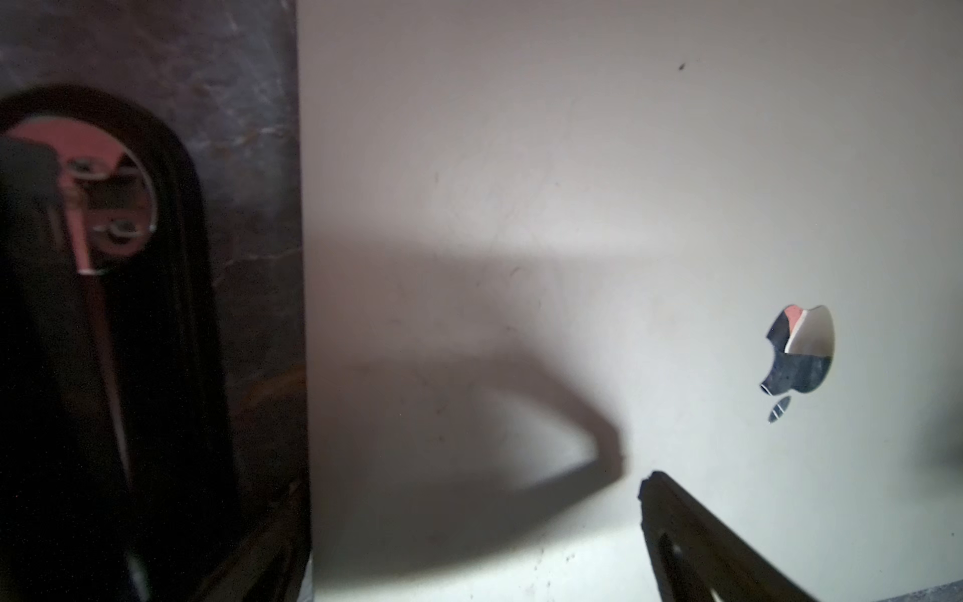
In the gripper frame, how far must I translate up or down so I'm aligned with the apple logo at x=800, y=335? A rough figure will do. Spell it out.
Twenty-six millimetres up.
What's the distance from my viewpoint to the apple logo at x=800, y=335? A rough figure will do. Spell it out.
One hundred fourteen millimetres.
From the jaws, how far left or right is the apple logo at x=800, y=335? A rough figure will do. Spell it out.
One hundred nine millimetres to the right.
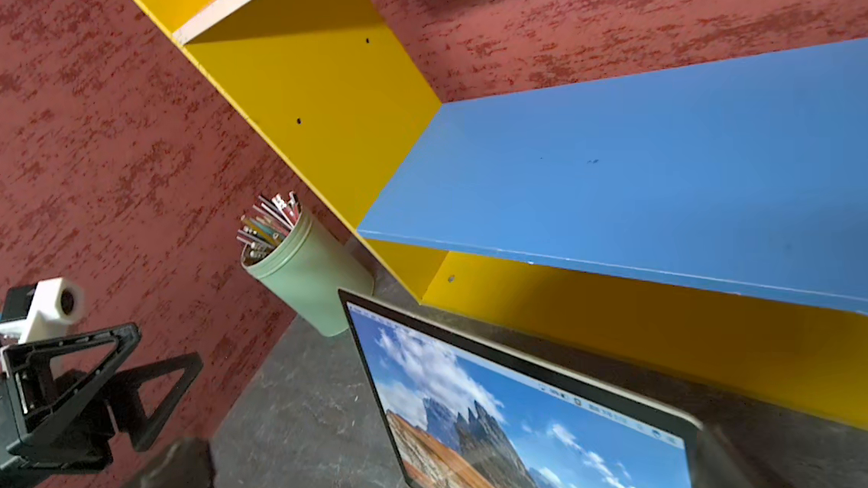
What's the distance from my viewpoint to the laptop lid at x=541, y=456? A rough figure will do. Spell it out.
Three hundred one millimetres.
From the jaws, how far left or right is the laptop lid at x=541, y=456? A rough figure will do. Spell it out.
Fifty-six millimetres to the right.
